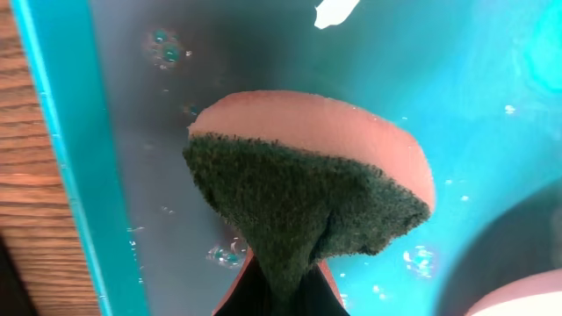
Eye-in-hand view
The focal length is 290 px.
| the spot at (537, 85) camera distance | 4.1 inches |
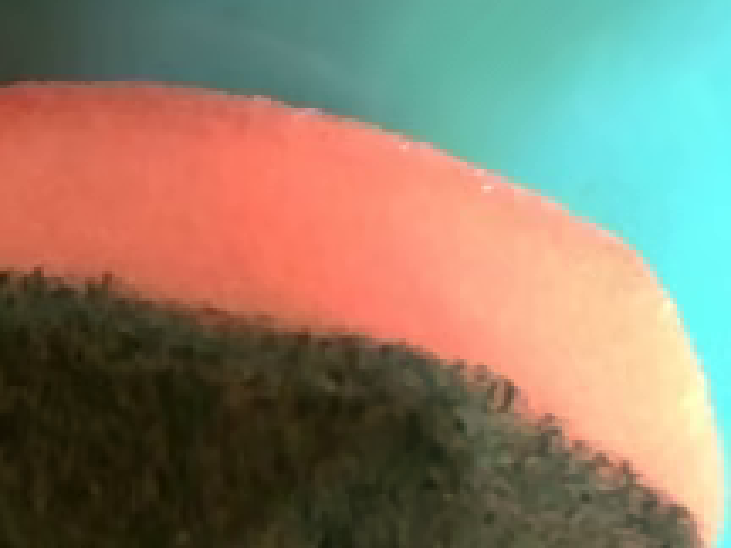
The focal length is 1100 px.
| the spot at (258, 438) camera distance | 2.5 inches |
